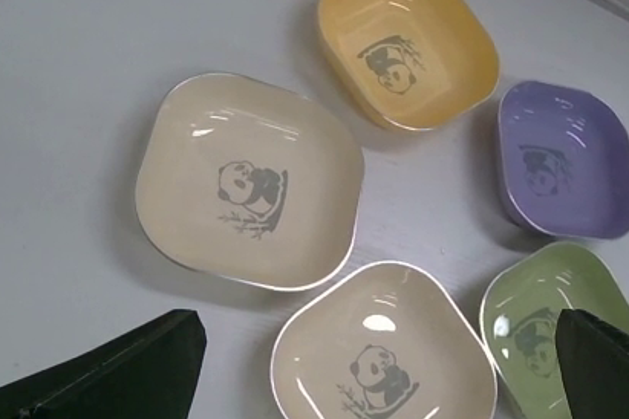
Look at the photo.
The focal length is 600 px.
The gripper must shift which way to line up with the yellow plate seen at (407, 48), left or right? Right, no doubt.
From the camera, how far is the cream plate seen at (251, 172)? Somewhere near 425 mm.
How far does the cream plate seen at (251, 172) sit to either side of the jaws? 99 mm left or so.
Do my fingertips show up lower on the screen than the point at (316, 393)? No.
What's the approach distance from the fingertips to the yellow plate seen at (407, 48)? Around 380 mm to go.
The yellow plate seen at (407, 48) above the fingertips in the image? Yes.
